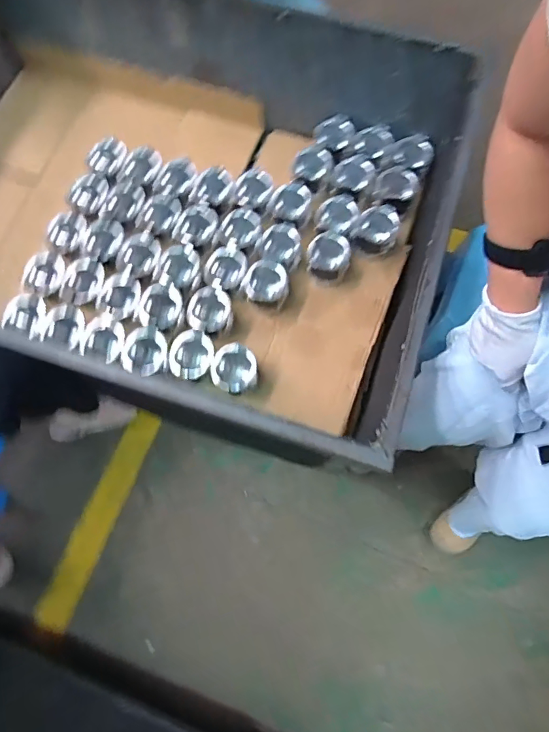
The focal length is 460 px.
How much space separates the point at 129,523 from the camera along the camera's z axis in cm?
116.0

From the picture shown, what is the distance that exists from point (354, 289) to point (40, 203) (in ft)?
2.598

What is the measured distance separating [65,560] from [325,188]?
1.126 m

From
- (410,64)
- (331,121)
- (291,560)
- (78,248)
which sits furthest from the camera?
(291,560)

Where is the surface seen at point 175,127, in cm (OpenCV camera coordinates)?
(-25.2, -60.9, 117.2)

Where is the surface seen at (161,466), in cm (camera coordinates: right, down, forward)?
(-29.4, 26.3, 119.9)

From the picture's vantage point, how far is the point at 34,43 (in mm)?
1066

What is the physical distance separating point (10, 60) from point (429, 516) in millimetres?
1521

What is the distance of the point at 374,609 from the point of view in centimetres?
115.5

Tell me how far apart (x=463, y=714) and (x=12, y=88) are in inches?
71.36

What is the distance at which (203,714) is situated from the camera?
1082 mm

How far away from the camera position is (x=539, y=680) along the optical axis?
1.091 metres

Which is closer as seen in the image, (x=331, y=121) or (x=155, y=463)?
(x=331, y=121)

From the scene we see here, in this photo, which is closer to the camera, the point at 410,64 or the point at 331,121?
the point at 410,64

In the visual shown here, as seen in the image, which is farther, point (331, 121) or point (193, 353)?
point (331, 121)

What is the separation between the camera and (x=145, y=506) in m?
1.173

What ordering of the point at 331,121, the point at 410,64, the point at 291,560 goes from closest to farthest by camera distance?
the point at 410,64 → the point at 331,121 → the point at 291,560

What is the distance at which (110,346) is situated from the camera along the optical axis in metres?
0.884

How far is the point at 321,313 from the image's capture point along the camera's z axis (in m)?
0.967

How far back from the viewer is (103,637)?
3.627 ft

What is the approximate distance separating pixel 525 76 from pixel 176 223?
0.746 meters

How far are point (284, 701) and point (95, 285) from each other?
3.425ft

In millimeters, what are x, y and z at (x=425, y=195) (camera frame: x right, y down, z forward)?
(328, -371, 998)
